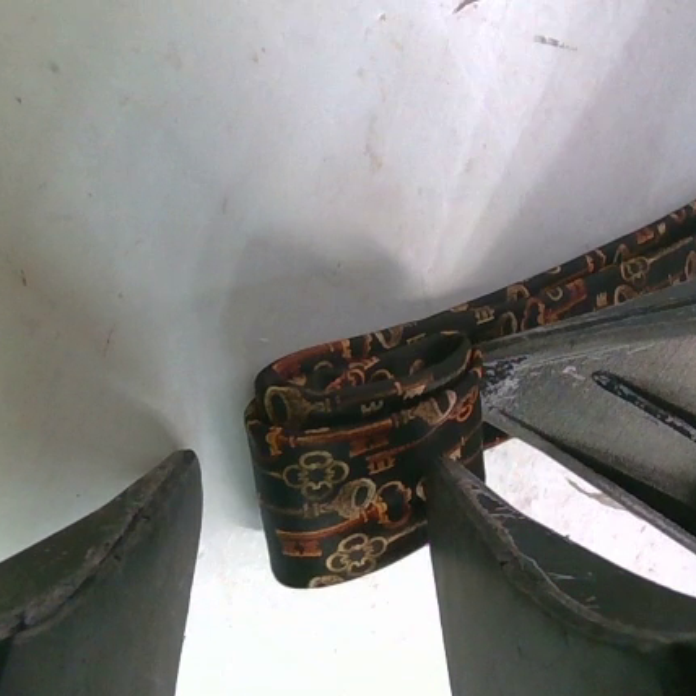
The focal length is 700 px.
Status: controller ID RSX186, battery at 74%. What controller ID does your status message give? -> The controller ID is RSX186.
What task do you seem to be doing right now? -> I seem to be folding or rolling up a long strip of patterned fabric.
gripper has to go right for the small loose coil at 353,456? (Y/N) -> Y
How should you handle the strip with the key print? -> Grip it gently, keeping the folds together
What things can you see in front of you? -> A patterned fabric strip, gripper jaws, a pale surface
